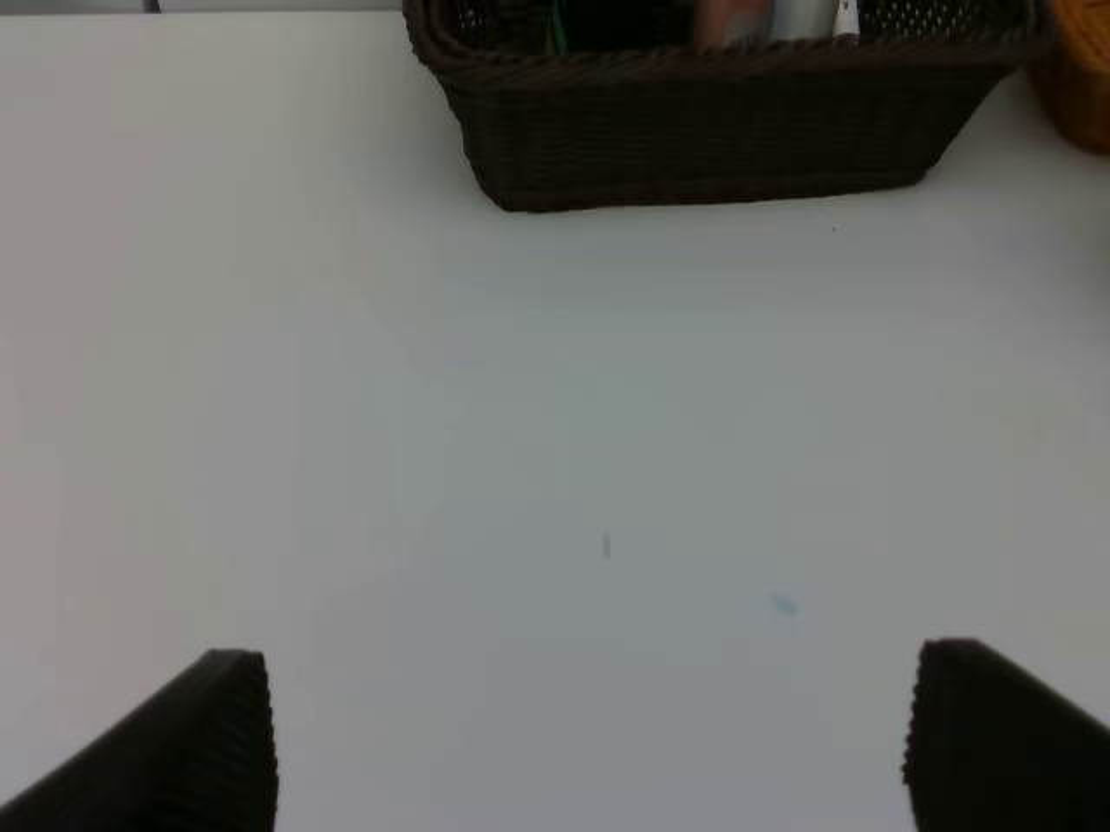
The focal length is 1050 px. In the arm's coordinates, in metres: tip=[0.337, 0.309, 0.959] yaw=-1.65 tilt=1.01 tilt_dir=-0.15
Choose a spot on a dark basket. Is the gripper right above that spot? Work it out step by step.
Dark basket: pixel (711, 130)
Spot straight below the gripper: below the image
Gap right in the image ~ 0.090 m
Gap up in the image ~ 0.341 m
Image right, in the arm's axes = (cos(yaw), sin(yaw)) = (cos(-1.65), sin(-1.65)) = (-0.079, -0.997)
Image up, in the arm's axes = (-sin(yaw), cos(yaw)) = (0.997, -0.079)
Move = gap right * image right + gap up * image up = 0.090 * (-0.079, -0.997) + 0.341 * (0.997, -0.079) = (0.333, -0.117) m
Goal = tip + move = (0.337, 0.309) + (0.333, -0.117) = (0.670, 0.192) m
Distance to move = sqrt(0.333**2 + (-0.117)**2) = 0.353 m
Lined up (within 0.02 m)? 0.353 >= 0.02, so no
